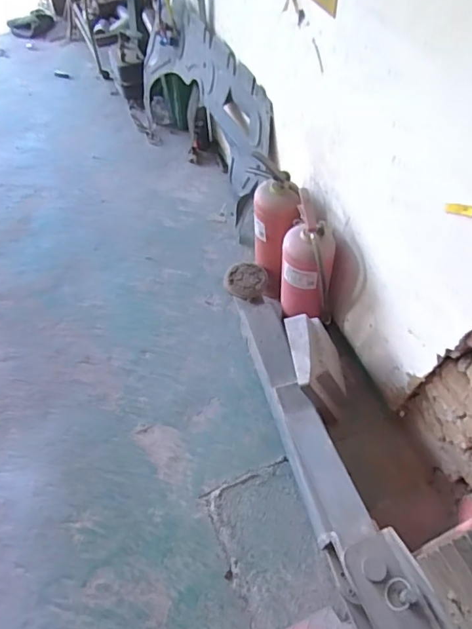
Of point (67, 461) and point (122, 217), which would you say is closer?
point (67, 461)

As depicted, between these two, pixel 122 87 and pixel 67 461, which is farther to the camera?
pixel 122 87

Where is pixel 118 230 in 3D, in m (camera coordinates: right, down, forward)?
(-0.423, -0.301, 1.792)

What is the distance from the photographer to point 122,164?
6.690ft

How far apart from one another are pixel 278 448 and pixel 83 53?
86.09 inches

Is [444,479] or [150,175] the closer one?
[444,479]

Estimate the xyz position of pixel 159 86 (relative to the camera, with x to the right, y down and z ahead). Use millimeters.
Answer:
(-314, -937, 2035)

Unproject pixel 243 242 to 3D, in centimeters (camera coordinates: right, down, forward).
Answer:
(2.6, -24.6, 170.0)

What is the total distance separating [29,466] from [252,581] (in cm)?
63.2

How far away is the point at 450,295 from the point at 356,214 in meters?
0.33

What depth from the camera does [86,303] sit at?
1.58m

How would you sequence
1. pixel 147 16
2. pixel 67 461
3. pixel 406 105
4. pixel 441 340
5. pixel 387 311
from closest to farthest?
1. pixel 406 105
2. pixel 441 340
3. pixel 387 311
4. pixel 67 461
5. pixel 147 16

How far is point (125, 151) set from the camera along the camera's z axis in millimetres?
2091

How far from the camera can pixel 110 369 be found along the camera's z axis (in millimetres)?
1476

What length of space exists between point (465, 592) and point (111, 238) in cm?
146.2

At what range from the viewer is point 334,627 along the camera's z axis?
1.06 m

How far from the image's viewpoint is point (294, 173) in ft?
4.50

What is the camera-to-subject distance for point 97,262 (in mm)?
1688

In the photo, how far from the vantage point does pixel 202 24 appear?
1.62 metres

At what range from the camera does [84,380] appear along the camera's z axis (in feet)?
4.80

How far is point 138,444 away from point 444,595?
80.1cm

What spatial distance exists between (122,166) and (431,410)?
4.991ft

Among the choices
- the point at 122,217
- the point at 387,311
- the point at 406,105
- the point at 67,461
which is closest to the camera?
the point at 406,105
